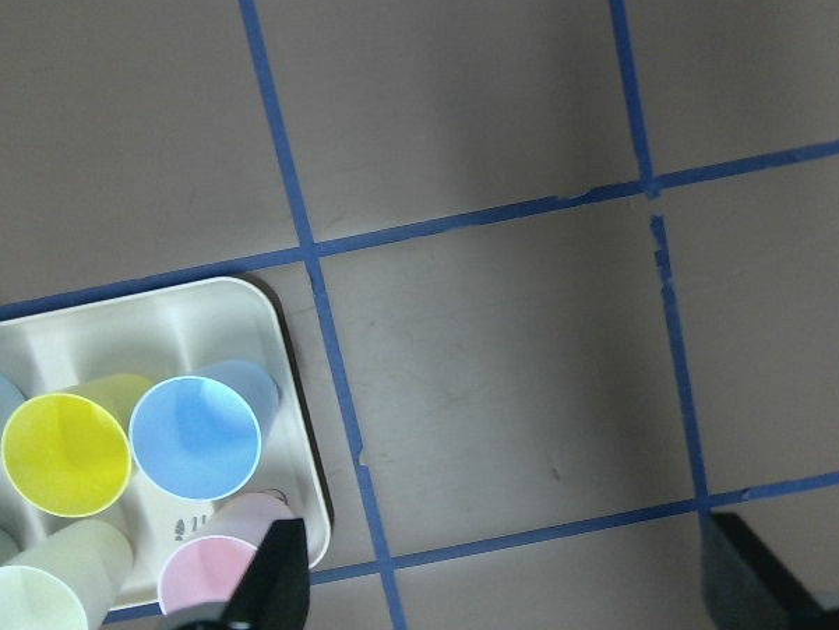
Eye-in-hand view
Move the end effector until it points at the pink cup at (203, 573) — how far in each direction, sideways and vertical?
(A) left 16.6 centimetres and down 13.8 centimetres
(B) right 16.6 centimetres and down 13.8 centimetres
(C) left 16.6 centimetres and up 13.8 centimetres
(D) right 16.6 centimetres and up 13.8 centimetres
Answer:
A
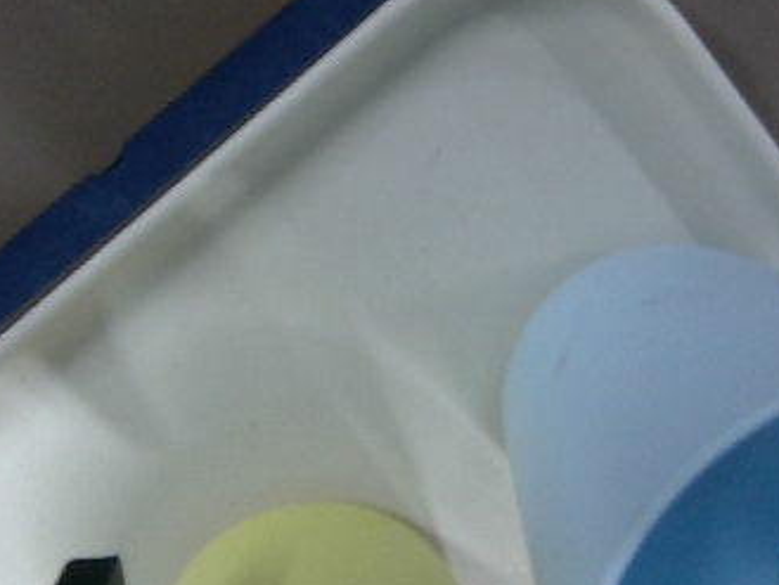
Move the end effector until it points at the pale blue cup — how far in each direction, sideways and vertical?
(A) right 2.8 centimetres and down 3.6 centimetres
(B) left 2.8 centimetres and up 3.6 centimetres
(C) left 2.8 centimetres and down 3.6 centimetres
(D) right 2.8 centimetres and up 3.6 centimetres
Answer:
D
